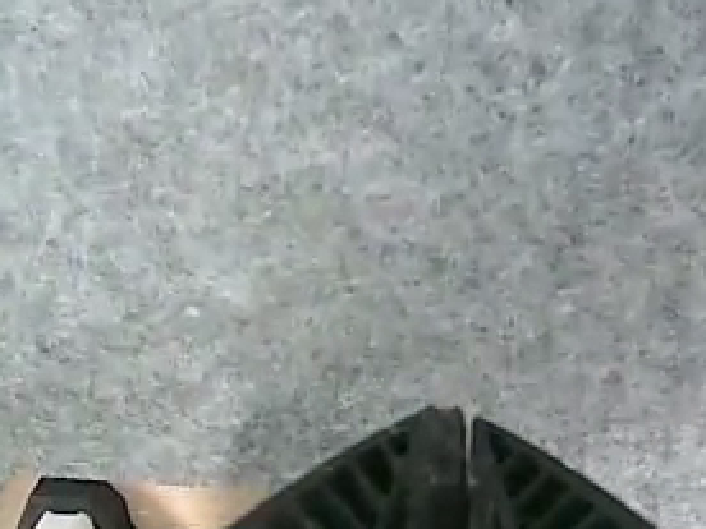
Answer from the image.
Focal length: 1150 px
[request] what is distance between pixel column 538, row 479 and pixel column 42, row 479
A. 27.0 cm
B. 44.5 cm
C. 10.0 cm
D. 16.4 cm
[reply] D. 16.4 cm
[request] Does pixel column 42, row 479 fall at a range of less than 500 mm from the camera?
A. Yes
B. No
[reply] A. Yes
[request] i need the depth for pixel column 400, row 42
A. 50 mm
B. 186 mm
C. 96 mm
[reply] B. 186 mm
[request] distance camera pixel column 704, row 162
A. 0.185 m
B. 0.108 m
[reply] A. 0.185 m
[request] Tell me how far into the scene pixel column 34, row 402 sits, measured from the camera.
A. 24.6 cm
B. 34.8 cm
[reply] A. 24.6 cm
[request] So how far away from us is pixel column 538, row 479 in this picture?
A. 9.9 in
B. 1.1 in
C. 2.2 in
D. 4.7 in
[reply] D. 4.7 in
